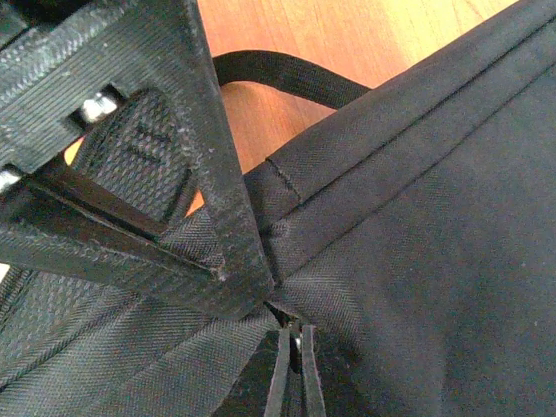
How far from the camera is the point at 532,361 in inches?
6.65

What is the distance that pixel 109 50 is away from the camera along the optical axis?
61 mm

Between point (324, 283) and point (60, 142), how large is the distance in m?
0.078

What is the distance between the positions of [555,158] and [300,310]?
149 millimetres

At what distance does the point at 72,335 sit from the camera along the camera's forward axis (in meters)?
0.103

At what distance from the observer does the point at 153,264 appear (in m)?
0.088

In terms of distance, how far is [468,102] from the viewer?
152 mm

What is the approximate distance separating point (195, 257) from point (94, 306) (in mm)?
31

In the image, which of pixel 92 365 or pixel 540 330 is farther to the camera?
pixel 540 330

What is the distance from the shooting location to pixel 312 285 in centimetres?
11.4

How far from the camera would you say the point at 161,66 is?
0.217 feet

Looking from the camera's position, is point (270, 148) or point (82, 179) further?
point (270, 148)

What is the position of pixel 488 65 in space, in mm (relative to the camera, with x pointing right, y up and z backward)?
(87, 59, -157)

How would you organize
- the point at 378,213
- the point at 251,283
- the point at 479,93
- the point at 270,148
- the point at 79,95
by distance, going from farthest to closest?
the point at 270,148
the point at 479,93
the point at 378,213
the point at 251,283
the point at 79,95

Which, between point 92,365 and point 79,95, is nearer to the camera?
point 79,95

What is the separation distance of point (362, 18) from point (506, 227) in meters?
0.243

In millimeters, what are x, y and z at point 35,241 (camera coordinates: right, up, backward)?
(-45, -6, -74)

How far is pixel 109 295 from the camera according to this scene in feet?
0.338

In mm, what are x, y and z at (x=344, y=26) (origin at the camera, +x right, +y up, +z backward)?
(56, 153, -327)

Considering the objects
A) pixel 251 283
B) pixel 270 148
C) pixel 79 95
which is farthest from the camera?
pixel 270 148

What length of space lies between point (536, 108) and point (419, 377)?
133 mm

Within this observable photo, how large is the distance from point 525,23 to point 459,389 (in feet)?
0.525

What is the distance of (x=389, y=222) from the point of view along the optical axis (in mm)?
132
